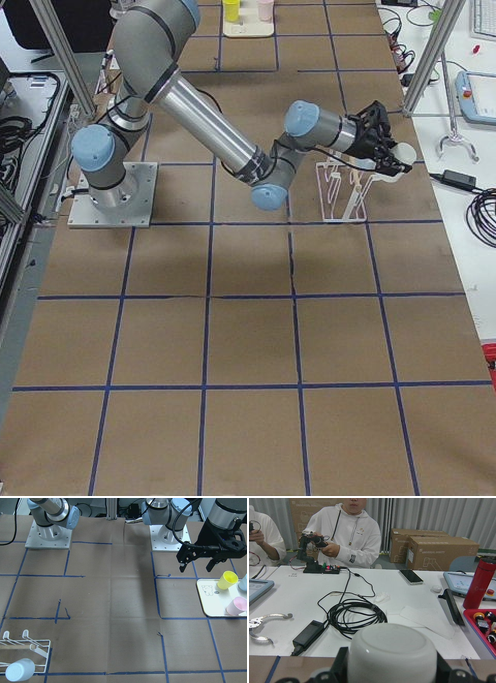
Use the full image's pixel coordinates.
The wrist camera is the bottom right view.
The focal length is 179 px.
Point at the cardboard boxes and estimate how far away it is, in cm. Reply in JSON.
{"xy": [442, 552], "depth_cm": 253.8}
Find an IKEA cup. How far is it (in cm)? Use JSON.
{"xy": [391, 640], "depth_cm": 11.9}
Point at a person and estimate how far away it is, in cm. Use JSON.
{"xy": [351, 536], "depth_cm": 129.8}
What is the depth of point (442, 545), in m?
2.485
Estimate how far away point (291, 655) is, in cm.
52.9
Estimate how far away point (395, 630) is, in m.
0.134
